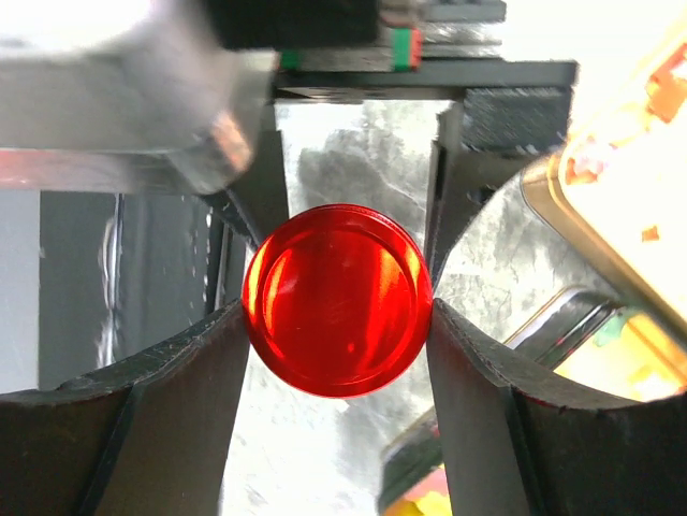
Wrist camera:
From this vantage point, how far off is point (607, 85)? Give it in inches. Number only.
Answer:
9.0
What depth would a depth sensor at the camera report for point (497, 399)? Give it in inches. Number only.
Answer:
3.1
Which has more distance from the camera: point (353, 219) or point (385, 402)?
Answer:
point (385, 402)
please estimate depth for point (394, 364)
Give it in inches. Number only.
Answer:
5.3
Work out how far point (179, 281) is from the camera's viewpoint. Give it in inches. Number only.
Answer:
10.6
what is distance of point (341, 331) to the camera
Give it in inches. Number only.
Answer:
5.3
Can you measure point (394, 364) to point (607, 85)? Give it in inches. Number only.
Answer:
8.0
